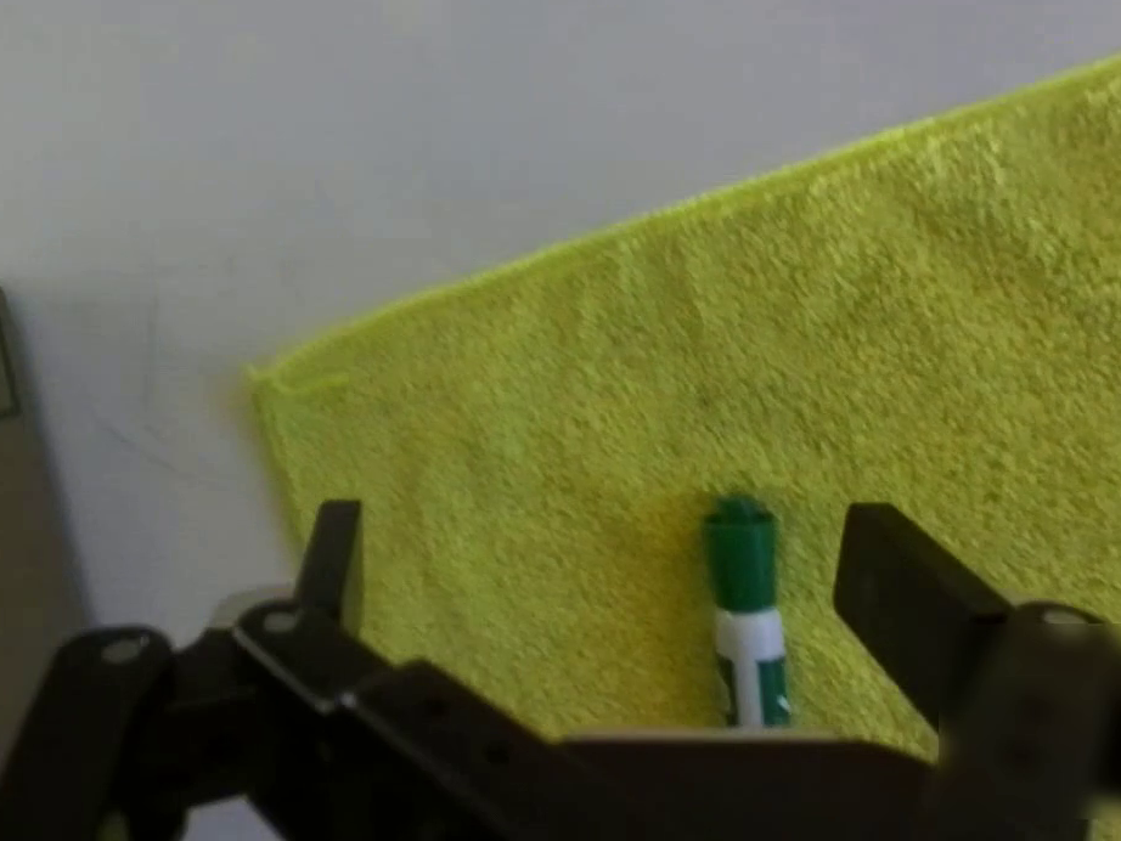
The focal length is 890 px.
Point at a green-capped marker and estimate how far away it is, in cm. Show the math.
Location: (737, 529)
Edge pixels: (716, 613), (775, 609)
Size in the image = sqrt((775 - 716)**2 + (613 - 609)**2) = 59 px
Physical size ~ 1.5 cm
Depth = focal length * physical size / size in the image = 890 * 1.5 / 59 = 22.6 cm
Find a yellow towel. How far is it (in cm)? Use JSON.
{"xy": [899, 328], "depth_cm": 21.9}
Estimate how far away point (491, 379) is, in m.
0.258
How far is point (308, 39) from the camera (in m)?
0.263
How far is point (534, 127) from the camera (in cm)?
24.6
